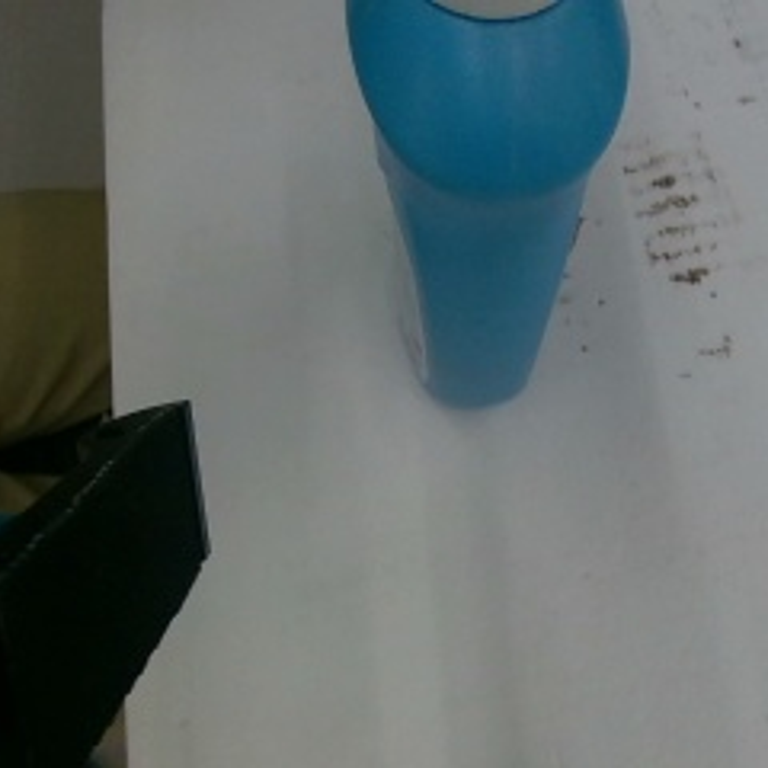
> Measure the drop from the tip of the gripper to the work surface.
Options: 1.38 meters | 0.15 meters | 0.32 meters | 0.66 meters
0.15 meters
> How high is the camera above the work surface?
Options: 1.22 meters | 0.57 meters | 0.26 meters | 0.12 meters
0.26 meters
